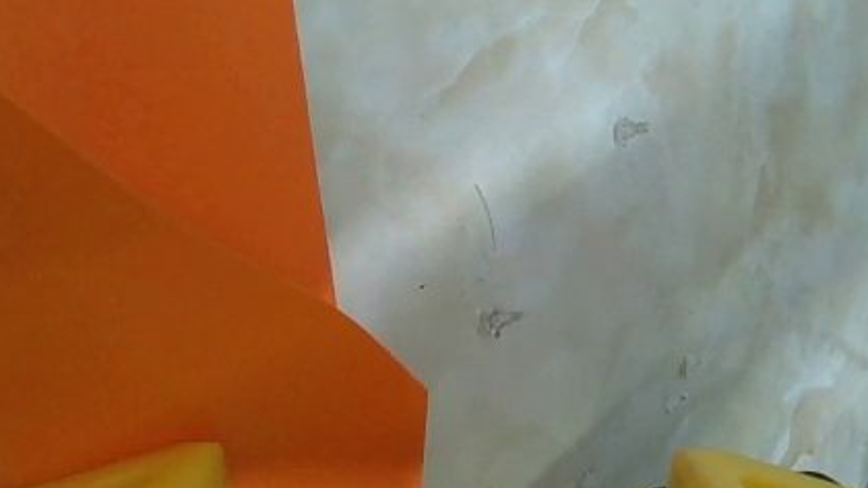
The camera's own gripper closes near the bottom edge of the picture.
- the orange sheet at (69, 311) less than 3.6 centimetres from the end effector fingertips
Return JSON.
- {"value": false}
